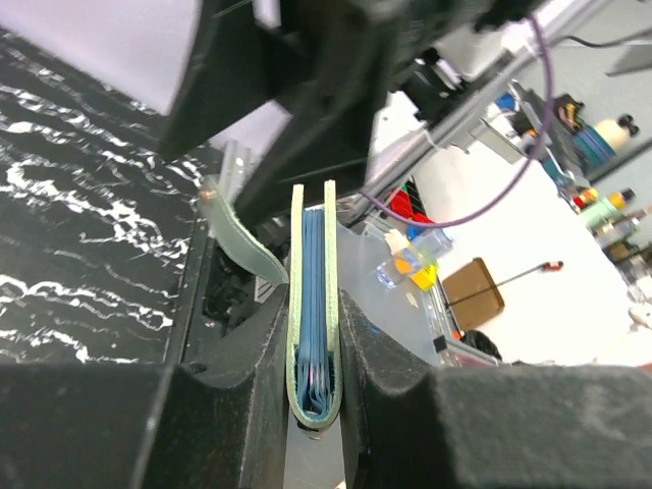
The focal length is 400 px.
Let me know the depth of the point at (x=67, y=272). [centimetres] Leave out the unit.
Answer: 41.9
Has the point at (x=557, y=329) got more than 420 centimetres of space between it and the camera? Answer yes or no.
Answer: no
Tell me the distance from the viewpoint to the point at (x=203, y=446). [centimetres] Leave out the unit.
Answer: 3.8
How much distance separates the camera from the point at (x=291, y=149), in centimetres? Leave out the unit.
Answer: 17.3
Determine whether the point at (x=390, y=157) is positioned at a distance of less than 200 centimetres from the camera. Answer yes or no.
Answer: yes
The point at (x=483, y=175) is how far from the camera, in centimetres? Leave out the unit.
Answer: 289.9
